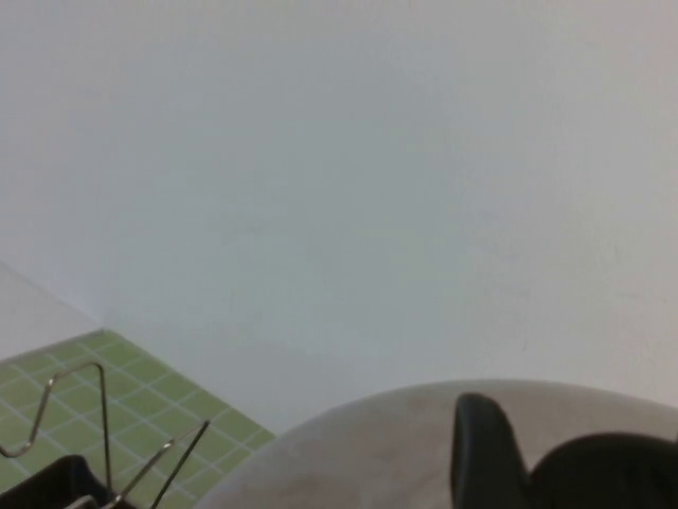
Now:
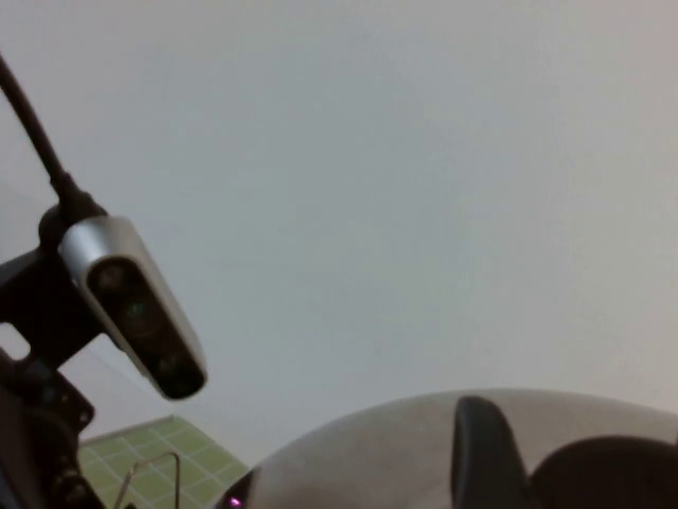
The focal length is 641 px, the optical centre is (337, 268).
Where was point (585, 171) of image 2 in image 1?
[510, 45]
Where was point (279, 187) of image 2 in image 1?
[191, 74]
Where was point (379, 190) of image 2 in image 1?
[299, 74]
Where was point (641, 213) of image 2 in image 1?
[565, 89]
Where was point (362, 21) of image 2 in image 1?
out of view
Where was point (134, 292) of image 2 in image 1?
moved
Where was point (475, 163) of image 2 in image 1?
[397, 40]
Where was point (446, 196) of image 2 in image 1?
[369, 79]
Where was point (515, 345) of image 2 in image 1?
[440, 233]
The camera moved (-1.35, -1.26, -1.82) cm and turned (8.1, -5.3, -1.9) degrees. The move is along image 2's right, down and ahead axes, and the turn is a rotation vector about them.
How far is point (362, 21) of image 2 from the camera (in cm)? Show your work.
Match in image 1: out of view, so can't triangulate
Depth ≈ 48.0 cm
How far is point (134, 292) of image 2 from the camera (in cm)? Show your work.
Match in image 1: it moved, so can't triangulate
Depth ≈ 24.4 cm
